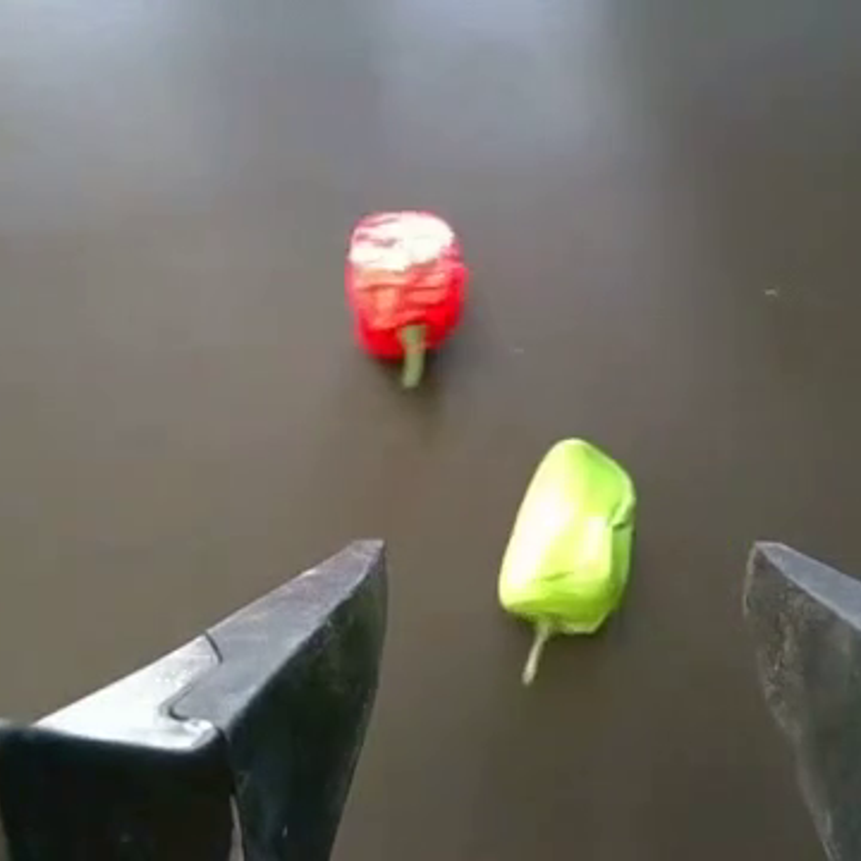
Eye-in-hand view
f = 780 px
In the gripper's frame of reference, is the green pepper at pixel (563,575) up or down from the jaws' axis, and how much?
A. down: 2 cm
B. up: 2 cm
A

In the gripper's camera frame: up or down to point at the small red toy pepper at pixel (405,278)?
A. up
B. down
A

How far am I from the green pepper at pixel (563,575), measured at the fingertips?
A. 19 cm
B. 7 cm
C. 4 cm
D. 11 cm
C

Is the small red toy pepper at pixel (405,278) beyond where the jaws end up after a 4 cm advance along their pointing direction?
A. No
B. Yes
B

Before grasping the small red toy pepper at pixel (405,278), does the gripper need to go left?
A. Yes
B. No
A

